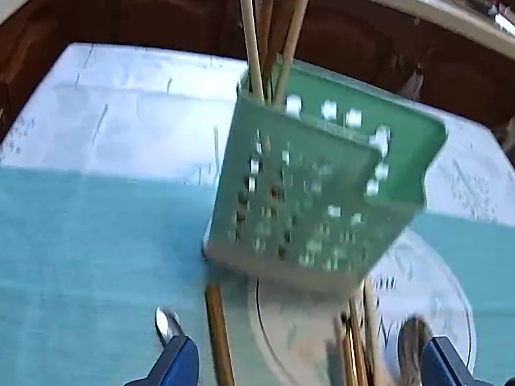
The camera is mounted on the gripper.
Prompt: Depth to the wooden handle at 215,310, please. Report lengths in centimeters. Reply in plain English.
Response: The picture puts the wooden handle at 215,310 at a depth of 26.2 cm.

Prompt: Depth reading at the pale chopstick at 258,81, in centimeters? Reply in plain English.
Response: The distance from the camera to the pale chopstick at 258,81 is 20.9 cm.

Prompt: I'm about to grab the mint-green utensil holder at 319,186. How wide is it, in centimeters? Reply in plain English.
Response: A gripper closing on the mint-green utensil holder at 319,186 needs an opening of about 12.0 cm.

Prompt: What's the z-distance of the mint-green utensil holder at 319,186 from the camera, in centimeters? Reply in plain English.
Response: The mint-green utensil holder at 319,186 lies at roughly 22.6 cm from the camera.

